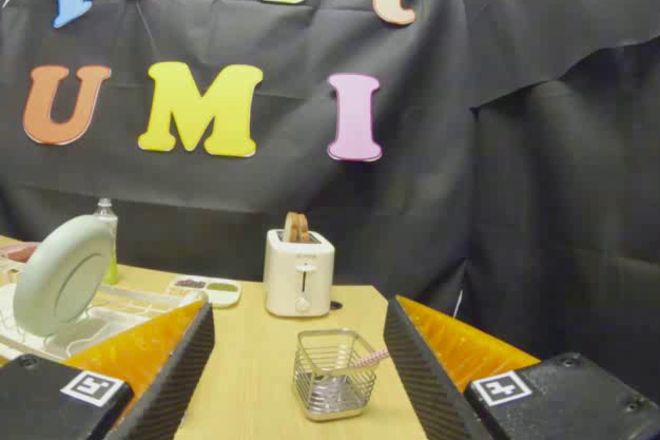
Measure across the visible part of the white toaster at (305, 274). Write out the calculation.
True size ≈ 12.6 cm
Opposite edges: (263, 271), (332, 276)
Apparent size = √((332 - 263)² + (276 - 271)²) = 69 px
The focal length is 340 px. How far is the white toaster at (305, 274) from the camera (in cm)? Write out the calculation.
Distance = focal length · true size / apparent size = 340 · 12.6 / 69 = 62.1 cm
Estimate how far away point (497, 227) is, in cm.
84.8
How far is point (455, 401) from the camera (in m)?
0.07
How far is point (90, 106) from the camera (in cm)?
85.2
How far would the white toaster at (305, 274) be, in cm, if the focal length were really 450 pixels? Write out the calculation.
Distance = focal length · true size / apparent size = 450 · 12.6 / 69 = 82.2 cm
